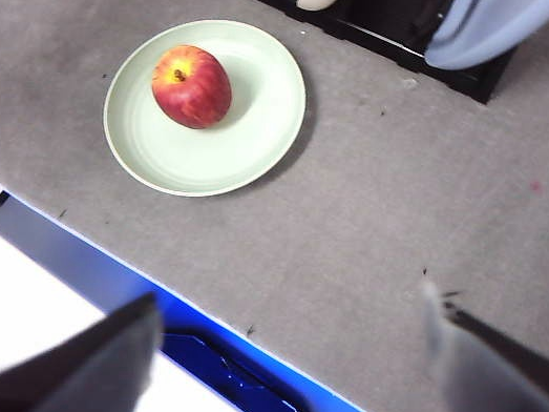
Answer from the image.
<question>Going by the picture, should the apple be shifted left or right to make it more off-centre?</question>
<answer>Left.</answer>
<question>Is the gripper's horizontal pixel coordinate smaller or larger than the apple's, when x is measured from the right edge of the camera image?</question>
<answer>Smaller.</answer>
